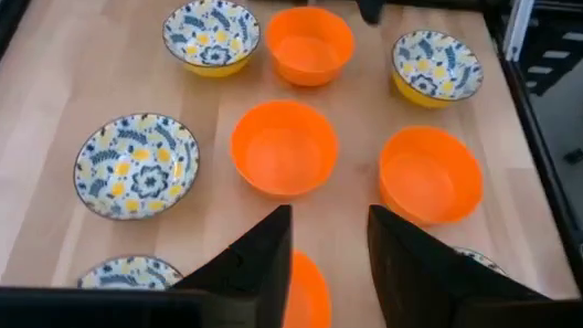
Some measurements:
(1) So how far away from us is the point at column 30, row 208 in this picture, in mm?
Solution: ~388 millimetres
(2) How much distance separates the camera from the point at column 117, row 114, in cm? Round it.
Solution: ~45 centimetres
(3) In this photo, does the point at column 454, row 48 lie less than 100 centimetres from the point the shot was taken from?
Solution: Yes
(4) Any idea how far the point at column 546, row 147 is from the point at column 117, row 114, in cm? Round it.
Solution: ~58 centimetres
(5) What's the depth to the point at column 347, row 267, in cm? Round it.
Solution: ~40 centimetres
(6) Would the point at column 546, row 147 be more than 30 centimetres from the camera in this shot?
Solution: Yes
